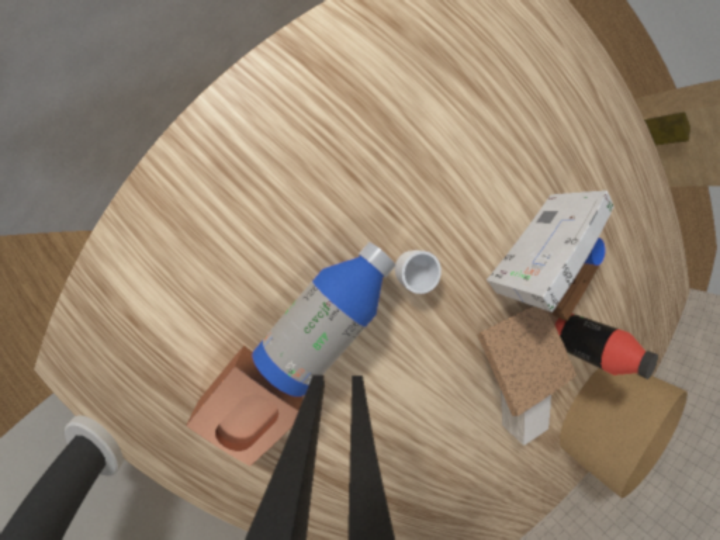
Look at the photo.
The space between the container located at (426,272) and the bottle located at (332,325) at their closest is 10 mm.
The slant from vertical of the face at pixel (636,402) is 1 deg.
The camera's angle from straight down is 14 deg.
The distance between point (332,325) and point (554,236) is 232 mm.
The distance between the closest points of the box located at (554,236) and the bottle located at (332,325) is 118 mm.
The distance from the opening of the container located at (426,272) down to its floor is 21 mm.
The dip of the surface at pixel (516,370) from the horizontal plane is 36 deg.
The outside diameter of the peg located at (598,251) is 33 mm.
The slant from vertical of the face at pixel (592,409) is 1 deg.
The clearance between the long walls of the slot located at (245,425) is 37 mm.
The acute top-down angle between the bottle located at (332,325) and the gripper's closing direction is 48 deg.
